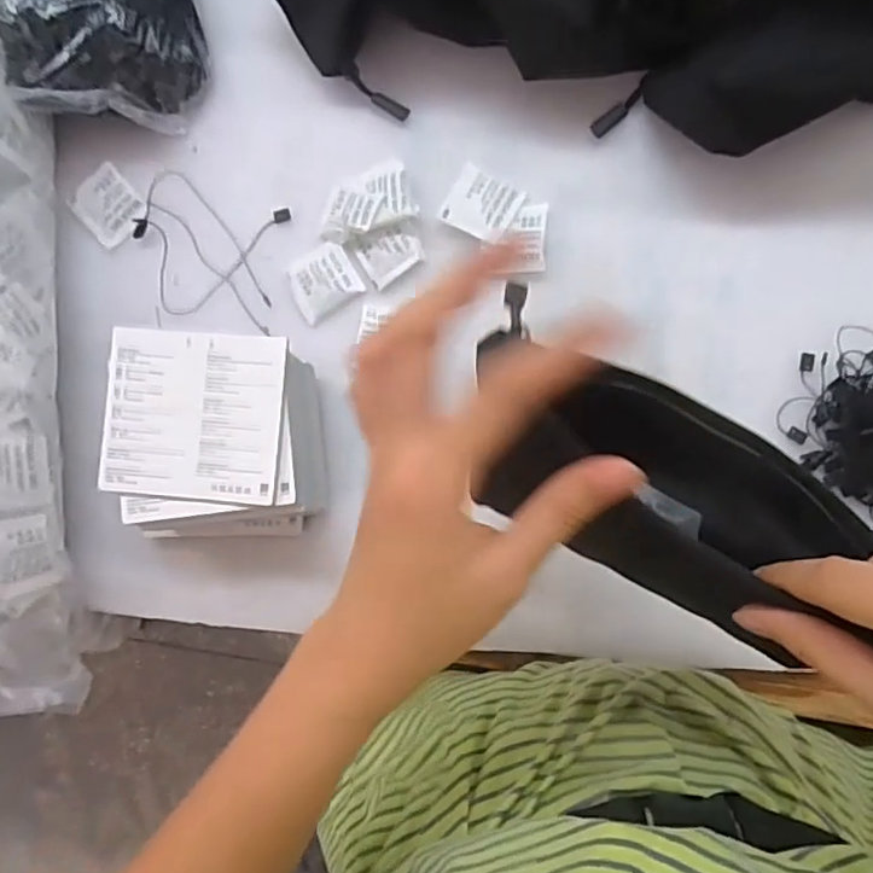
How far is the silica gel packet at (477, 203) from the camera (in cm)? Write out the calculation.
Opposite edges: (450, 188), (513, 224)
True span ≈ 4.3 cm
Apparent span = sqrt((513 - 450)^2 + (224 - 188)^2) = 73 px
Focal length ≈ 720 px
Depth = focal length * true span / apparent span = 720 * 4.3 / 73 = 42.4 cm
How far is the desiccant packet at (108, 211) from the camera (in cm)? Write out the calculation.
Opposite edges: (84, 179), (134, 237)
True span ≈ 4.9 cm
Apparent span = sqrt((134 - 84)^2 + (237 - 179)^2) = 77 px
Depth = focal length * true span / apparent span = 720 * 4.9 / 77 = 45.8 cm
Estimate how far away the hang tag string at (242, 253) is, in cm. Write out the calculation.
Opposite edges: (145, 197), (291, 223)
True span ≈ 9.4 cm
Apparent span = sqrt((291 - 145)^2 + (223 - 197)^2) = 148 px
Depth = focal length * true span / apparent span = 720 * 9.4 / 148 = 45.7 cm
